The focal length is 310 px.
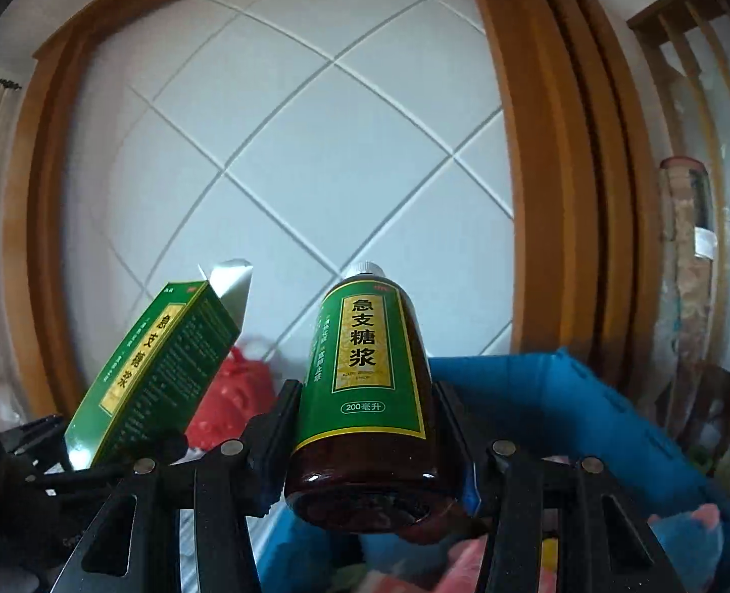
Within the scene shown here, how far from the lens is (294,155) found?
0.715 m

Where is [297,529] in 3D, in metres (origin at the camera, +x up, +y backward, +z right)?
(-0.178, -0.186, -0.052)

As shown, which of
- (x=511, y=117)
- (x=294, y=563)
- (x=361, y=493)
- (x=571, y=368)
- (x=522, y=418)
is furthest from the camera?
(x=511, y=117)

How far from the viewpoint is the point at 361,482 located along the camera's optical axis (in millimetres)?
68

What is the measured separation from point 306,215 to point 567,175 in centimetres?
64.6

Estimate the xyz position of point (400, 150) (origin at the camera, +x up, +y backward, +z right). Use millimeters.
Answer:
(363, -711, 87)

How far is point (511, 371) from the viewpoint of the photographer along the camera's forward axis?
539 mm

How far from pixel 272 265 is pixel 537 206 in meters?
0.659

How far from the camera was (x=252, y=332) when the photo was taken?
2.584 ft

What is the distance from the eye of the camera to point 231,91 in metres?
0.681

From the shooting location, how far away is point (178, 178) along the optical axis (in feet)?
2.364

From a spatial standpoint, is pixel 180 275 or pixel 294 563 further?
pixel 180 275

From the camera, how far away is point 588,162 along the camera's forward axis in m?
0.554

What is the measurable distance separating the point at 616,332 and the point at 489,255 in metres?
0.420

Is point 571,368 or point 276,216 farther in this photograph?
point 276,216

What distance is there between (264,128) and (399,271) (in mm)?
519

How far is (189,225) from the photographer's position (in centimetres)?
74.3

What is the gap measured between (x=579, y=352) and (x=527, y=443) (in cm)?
27.7

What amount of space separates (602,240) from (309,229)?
746 millimetres

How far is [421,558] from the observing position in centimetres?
23.0

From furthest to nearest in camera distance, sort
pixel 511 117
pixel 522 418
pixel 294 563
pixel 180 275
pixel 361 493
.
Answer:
1. pixel 180 275
2. pixel 511 117
3. pixel 522 418
4. pixel 294 563
5. pixel 361 493

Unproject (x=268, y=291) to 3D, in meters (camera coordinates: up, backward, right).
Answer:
(0.013, -0.771, -0.248)

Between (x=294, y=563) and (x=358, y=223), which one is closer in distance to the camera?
(x=294, y=563)
